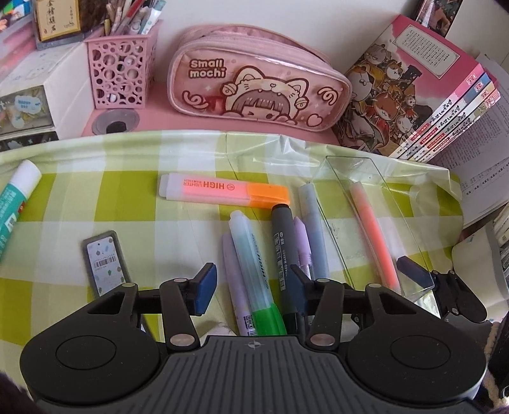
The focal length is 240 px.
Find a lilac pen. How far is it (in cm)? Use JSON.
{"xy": [303, 243], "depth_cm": 20.3}
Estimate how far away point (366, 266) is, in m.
0.224
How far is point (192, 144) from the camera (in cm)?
22.0
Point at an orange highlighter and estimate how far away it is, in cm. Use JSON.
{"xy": [179, 187], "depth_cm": 19.4}
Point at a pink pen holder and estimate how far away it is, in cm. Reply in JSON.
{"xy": [121, 62], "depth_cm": 18.8}
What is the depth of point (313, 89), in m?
0.247
